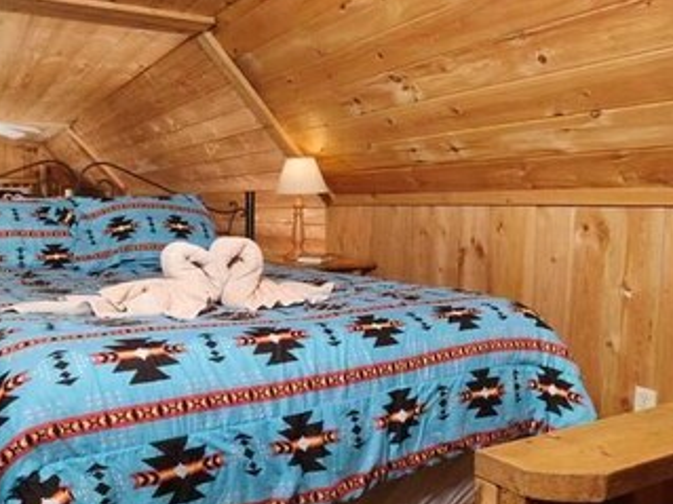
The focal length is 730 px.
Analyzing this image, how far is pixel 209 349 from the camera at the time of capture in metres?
1.48

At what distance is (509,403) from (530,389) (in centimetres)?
8

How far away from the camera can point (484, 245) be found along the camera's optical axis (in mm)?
3059

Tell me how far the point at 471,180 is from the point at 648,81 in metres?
0.98

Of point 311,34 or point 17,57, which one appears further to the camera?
point 17,57

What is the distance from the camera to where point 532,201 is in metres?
2.83

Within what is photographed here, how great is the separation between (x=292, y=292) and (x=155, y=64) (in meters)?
2.54

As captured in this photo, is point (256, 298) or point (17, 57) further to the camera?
point (17, 57)

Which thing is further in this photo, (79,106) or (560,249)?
(79,106)

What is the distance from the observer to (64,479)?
3.89ft

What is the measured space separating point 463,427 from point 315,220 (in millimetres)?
2379

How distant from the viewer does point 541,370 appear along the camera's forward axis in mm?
1970

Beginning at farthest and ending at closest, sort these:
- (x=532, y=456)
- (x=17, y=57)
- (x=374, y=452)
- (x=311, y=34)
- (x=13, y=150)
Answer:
(x=13, y=150) → (x=17, y=57) → (x=311, y=34) → (x=374, y=452) → (x=532, y=456)

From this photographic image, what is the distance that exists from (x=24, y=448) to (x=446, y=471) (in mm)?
1155

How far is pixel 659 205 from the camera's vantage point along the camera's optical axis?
2.41m

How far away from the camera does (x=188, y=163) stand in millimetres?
4810

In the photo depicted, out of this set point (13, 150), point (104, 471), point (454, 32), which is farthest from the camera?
point (13, 150)

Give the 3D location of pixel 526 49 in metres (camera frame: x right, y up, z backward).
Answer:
(0.56, 0.59, -2.31)

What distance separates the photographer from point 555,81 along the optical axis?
2.32 meters

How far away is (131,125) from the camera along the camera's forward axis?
506cm

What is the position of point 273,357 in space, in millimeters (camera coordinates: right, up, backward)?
(-137, -226, -1522)

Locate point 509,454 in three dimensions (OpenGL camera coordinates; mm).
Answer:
(177, -210, -750)

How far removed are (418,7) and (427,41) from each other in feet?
0.40
